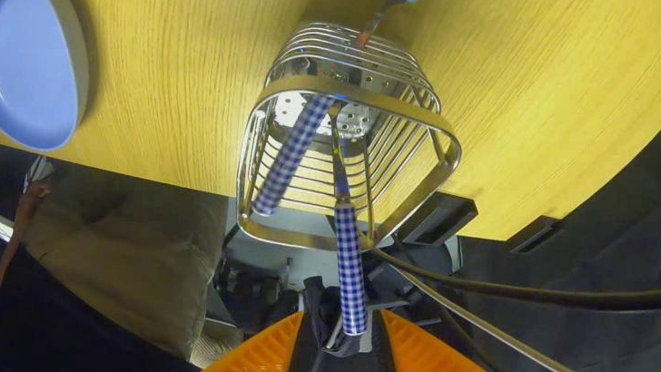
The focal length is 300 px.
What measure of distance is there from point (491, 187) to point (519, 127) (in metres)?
0.086

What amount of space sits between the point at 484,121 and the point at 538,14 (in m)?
0.108

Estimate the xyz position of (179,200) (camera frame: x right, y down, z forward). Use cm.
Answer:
(-25.2, 2.4, 45.1)

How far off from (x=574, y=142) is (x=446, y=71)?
15.9 centimetres

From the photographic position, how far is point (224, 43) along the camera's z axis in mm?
163

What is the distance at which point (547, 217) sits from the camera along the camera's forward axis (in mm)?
307

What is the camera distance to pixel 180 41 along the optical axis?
159 millimetres

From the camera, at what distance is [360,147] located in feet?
0.741

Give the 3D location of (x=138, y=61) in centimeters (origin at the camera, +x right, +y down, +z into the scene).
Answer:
(-14.2, -10.7, 16.7)

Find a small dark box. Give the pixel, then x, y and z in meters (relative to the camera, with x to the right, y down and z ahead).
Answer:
(436, 216), at (0.107, 0.035, 0.288)

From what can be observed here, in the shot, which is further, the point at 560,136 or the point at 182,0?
the point at 560,136

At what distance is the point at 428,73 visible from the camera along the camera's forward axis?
175 millimetres

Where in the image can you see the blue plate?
[26,64]

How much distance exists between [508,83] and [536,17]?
6.3cm

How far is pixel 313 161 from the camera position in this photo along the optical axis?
0.254 metres

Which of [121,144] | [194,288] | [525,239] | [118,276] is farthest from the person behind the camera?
[194,288]

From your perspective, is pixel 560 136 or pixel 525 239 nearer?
pixel 560 136

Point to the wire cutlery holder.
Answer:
(347, 159)

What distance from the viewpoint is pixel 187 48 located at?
0.537 ft

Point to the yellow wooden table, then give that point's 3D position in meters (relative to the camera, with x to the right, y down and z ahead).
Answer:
[554,70], at (0.159, -0.099, 0.154)

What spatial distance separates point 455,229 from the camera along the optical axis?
0.299 m
